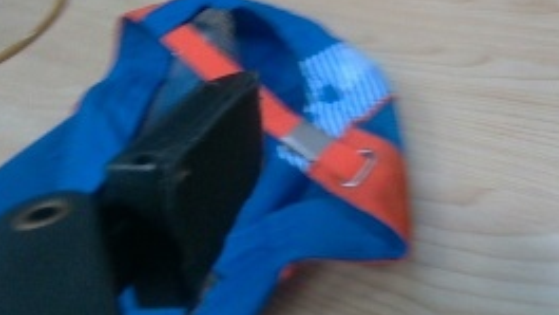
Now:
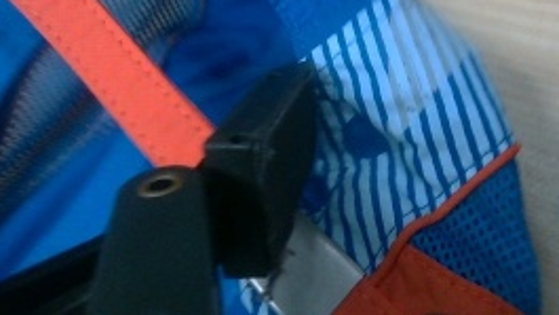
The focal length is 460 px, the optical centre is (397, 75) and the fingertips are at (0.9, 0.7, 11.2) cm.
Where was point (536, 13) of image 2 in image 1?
[417, 61]
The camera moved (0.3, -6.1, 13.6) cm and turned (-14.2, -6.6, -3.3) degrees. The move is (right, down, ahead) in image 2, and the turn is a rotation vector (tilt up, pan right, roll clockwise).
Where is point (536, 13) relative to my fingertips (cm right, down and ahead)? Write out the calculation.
In image 1: (417, 61)
Lens distortion: small
Corrected for the turn = (417, 61) rotated by (14.2, 6.6, 3.3) degrees = (477, -55)
Disparity in y = -55 - 13 = -68 px
Pixels from centre = -55 - 75 = -130 px
Depth = (focal length × move down - pixels from centre × move ahead) / disparity = (460 × (-6.1) - (-130) × 13.6) / (-68) = (-2806 - (-1768)) / (-68) = -1038 / (-68) = 15.3 cm
Right of the camera = (x - centre x) × depth / focal length = (536 - 397) × 15.3 / 460 = 4.6 cm
Down from the camera = (y - centre y) × depth / focal length = (13 - 75) × 15.3 / 460 = -2.1 cm
Offset = (right, down, depth) - fingertips = (4.6, -2.1, 15.3) - (0.9, 0.7, 11.2) = (3.7, -2.8, 4.1) cm
Between the fingers? no
